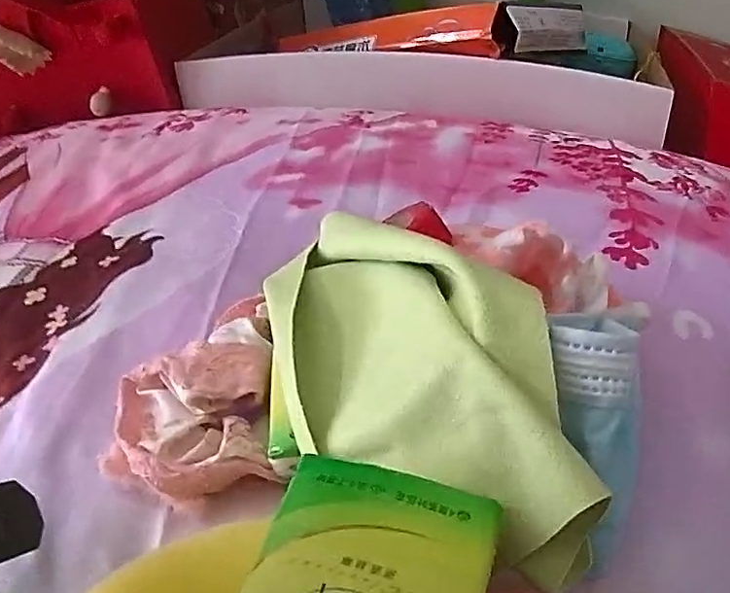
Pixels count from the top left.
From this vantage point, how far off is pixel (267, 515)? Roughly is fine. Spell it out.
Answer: seventeen centimetres
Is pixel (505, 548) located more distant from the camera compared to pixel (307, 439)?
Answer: no
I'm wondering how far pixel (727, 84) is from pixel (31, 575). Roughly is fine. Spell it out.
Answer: fifty-six centimetres
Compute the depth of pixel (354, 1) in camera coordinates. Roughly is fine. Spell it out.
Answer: sixty-six centimetres
